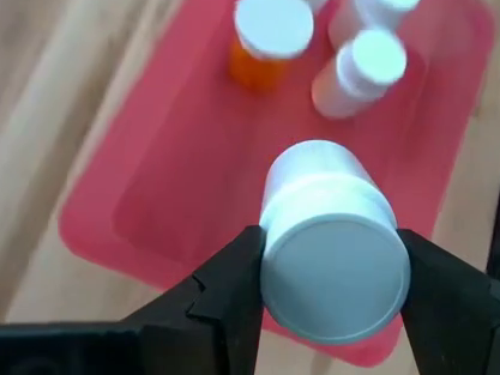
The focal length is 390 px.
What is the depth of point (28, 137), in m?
0.240
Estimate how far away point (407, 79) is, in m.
0.330
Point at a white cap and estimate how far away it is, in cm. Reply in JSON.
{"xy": [371, 64], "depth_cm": 23.5}
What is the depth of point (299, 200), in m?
0.099
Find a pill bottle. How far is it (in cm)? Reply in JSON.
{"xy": [271, 14], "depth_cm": 22.7}
